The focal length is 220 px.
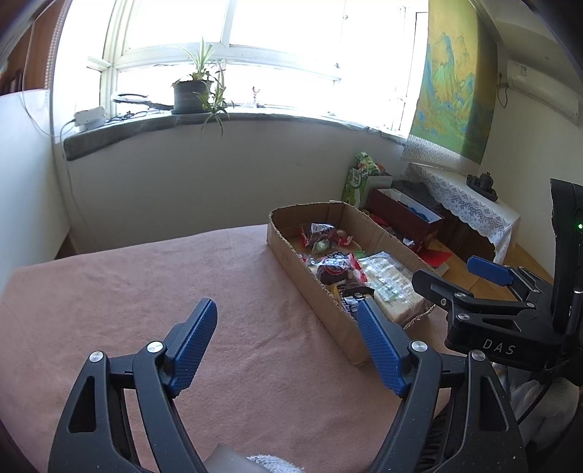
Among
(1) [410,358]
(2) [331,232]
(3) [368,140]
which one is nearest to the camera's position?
(1) [410,358]

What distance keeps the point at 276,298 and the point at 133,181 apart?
0.631 metres

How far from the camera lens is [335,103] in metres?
1.508

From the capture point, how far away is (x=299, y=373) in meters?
0.208

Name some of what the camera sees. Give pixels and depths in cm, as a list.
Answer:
- pink cloth-covered counter (146,291): 26.6 cm
- open brown cardboard box (310,287): 26.3 cm

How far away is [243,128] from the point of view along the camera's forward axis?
0.669m

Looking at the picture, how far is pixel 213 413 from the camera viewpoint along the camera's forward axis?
15.9 cm

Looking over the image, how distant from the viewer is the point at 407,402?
47 millimetres

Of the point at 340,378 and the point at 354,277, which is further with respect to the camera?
the point at 354,277

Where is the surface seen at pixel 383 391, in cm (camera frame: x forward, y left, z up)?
(19.0, -10.6, -16.5)

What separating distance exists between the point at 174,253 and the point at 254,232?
0.497ft

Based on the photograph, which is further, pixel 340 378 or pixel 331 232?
pixel 331 232

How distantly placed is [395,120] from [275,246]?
215.4cm

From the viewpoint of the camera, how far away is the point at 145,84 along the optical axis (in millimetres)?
897

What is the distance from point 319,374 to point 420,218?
2.430 feet

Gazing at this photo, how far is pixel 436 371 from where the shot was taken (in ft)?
0.180

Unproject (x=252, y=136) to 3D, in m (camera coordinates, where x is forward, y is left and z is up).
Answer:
(0.699, 0.120, 0.358)

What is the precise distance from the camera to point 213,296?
283 millimetres
